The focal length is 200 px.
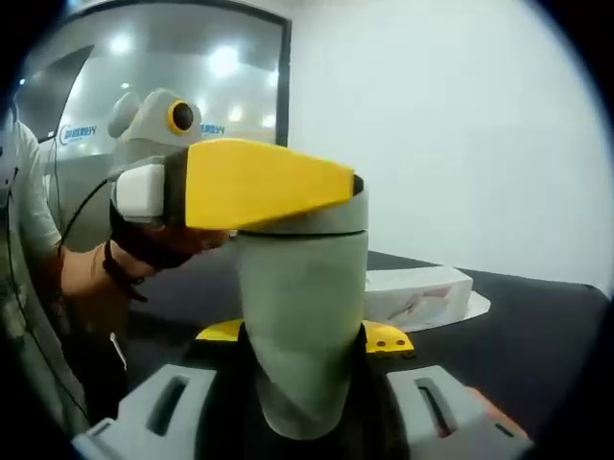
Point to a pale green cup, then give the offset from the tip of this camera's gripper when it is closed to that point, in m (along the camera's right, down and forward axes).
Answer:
(301, 307), offset (-0.013, -0.028, -0.058)

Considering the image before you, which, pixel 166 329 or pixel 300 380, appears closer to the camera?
pixel 300 380

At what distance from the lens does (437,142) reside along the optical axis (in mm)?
455

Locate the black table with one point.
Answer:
(537,326)

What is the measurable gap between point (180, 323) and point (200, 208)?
0.255 metres

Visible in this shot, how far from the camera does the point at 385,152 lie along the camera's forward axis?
1.959 feet

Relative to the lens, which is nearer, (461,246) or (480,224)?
(480,224)

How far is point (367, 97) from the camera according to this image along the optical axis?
0.602m

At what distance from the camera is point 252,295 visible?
2.98 inches

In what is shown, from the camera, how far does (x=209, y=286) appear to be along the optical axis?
0.357 metres

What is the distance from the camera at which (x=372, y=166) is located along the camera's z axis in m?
0.641

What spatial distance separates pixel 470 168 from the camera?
1.290 feet

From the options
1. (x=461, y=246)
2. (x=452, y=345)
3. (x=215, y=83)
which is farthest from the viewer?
(x=215, y=83)

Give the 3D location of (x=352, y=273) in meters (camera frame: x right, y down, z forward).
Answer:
(0.017, 0.016, 0.074)

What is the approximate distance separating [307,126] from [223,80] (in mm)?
508

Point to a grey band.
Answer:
(321, 218)

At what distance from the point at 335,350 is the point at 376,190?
24.94 inches

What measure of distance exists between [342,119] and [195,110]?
714 millimetres

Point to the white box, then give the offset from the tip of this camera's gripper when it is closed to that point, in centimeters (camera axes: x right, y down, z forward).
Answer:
[422,292], offset (12.5, 1.8, 7.5)

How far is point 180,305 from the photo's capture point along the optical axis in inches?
10.41

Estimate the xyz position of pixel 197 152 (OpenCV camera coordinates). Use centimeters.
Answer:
(-3.0, -2.1, 4.7)
